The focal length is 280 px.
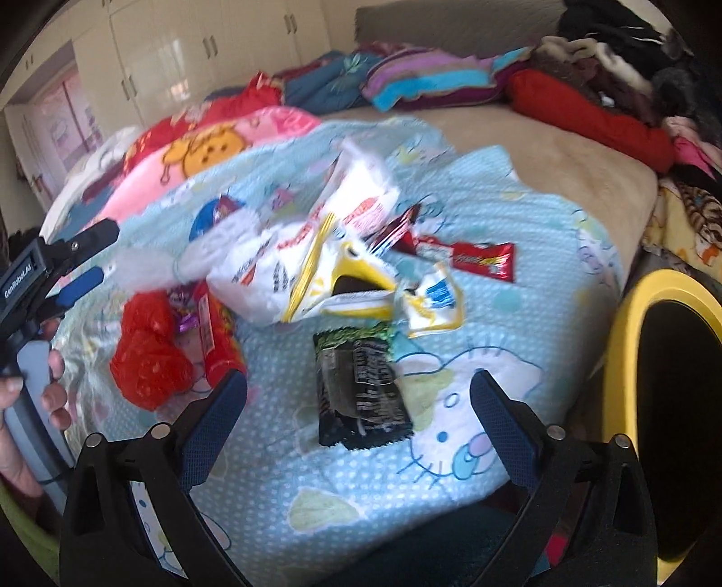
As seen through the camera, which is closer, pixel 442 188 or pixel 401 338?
pixel 401 338

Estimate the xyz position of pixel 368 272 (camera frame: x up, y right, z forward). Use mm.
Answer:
(14, 6, 164)

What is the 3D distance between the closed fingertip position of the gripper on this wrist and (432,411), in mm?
49

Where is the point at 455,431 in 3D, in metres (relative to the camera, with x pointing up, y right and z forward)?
(-0.075, 0.053, 0.134)

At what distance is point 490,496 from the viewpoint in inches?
5.24

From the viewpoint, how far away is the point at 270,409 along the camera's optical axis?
0.151m

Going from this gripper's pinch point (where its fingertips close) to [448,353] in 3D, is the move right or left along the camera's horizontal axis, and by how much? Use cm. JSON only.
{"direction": "right", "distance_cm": 5.3}

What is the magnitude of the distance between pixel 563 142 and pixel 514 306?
514 mm

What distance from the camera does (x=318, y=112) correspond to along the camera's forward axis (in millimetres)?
688

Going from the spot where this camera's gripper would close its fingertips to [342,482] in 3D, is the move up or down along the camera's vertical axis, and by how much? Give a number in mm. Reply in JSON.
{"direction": "down", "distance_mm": 61}

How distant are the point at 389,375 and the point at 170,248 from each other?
0.329 metres

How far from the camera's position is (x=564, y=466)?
0.047 metres

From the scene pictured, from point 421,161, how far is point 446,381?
290 mm

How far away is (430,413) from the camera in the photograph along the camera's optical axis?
139 millimetres

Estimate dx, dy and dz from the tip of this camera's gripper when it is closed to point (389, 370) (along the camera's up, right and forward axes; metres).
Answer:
(-0.005, 0.016, 0.019)

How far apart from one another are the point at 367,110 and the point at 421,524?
854 millimetres

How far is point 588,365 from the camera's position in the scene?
0.495ft

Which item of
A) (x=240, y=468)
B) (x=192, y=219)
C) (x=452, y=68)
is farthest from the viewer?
(x=452, y=68)

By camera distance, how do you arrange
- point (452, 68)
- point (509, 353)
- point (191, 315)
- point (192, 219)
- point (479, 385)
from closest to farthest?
point (479, 385)
point (509, 353)
point (191, 315)
point (192, 219)
point (452, 68)

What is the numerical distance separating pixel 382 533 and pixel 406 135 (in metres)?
0.502

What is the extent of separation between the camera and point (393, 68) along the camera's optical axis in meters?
0.523

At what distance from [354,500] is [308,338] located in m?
0.107

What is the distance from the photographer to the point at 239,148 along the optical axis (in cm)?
47.7

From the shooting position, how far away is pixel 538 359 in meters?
0.149

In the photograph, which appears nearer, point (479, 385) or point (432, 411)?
point (479, 385)

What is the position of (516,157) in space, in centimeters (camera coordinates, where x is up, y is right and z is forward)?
(21.4, 24.3, 33.7)

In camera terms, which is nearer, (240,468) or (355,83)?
(240,468)
